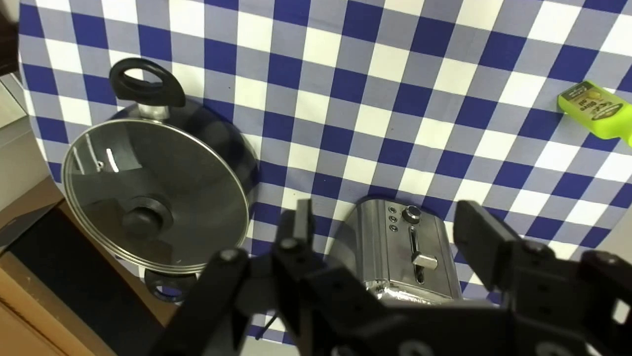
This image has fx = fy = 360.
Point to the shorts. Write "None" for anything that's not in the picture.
None
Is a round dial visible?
yes
